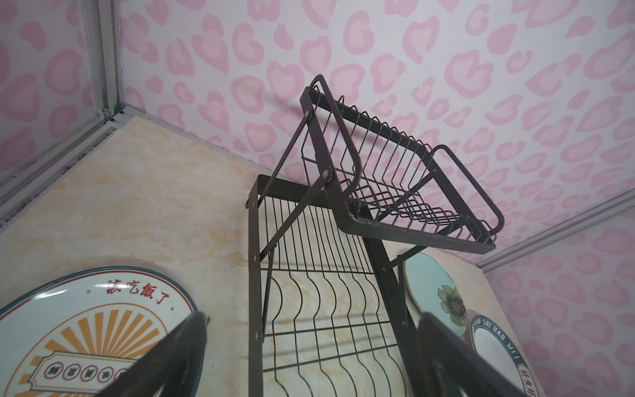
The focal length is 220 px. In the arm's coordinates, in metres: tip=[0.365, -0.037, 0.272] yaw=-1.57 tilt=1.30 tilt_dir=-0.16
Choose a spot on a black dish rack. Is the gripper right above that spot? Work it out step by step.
Black dish rack: pixel (333, 331)
Going straight down, the gripper lands at: (197, 395)
Gap right in the picture ≈ 0.186 m
Gap up in the picture ≈ 0.085 m
Picture right, in the arm's axes = (cos(yaw), sin(yaw)) = (cos(-1.57), sin(-1.57)) = (0.001, -1.000)
Picture up, in the arm's axes = (-sin(yaw), cos(yaw)) = (1.000, 0.001)
Move = gap right × picture right + gap up × picture up = 0.186 × (0.001, -1.000) + 0.085 × (1.000, 0.001) = (0.085, -0.186) m
Goal = tip + move = (0.365, -0.037) + (0.085, -0.186) = (0.450, -0.223) m
Distance to move = √(0.085² + (-0.186)²) = 0.205 m
Lined up (within 0.02 m)? 0.205 ≥ 0.02, so no
